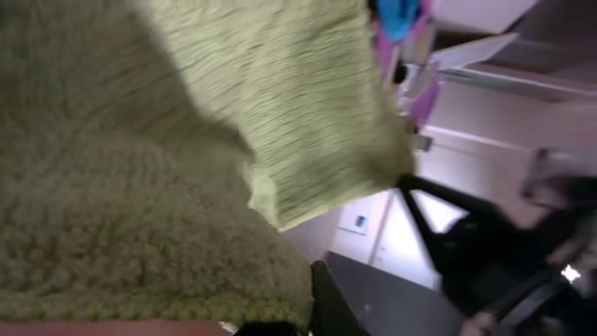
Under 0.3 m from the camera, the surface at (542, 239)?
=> Yes.
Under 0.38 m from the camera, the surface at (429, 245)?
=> Yes.
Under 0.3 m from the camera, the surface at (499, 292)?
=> Yes.
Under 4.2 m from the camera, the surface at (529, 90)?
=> Yes.
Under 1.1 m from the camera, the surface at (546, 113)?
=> No.
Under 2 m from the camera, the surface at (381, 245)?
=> No.
